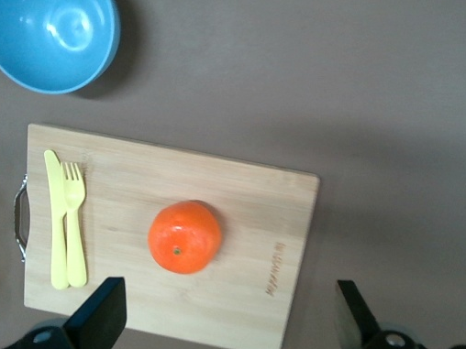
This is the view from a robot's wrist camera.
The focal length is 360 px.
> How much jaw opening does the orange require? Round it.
About 3 in
